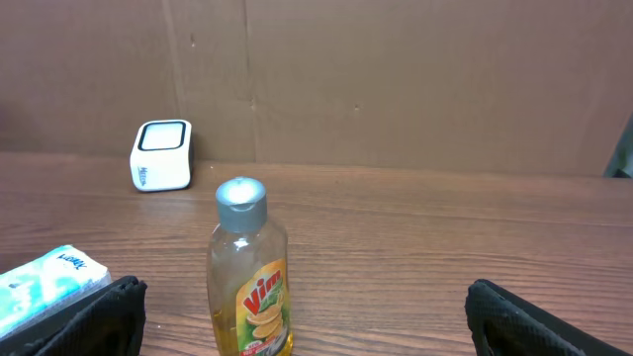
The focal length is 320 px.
The silver cap seen at 240,194 is placed, relative to the teal packet seen at 62,277, to the right in this shot.
Since the teal packet seen at 62,277 won't move, the bottle seen at 247,271 must go to the left in the image to meet it.
